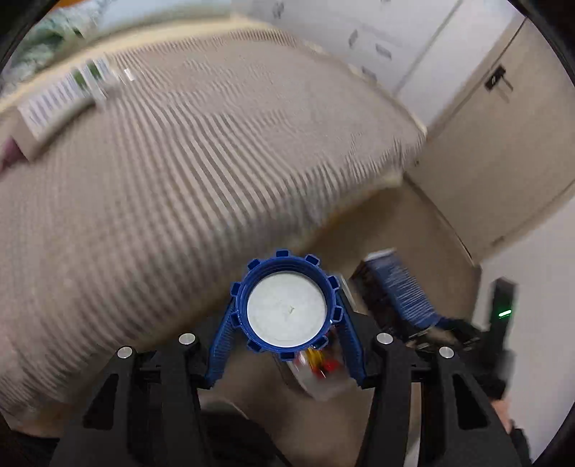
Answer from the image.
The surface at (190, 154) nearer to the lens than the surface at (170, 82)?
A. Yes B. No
A
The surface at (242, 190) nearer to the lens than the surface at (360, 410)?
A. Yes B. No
A
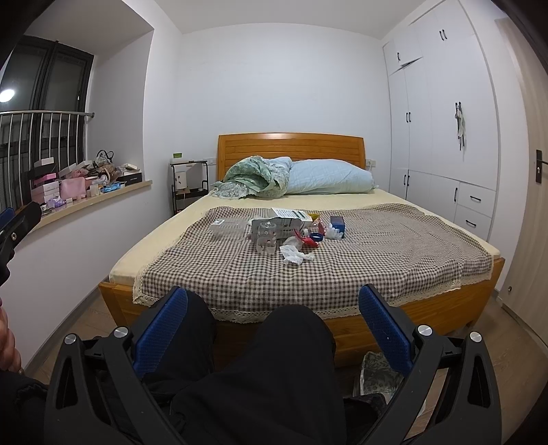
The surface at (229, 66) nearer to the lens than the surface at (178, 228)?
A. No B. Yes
A
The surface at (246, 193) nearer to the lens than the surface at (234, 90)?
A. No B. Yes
B
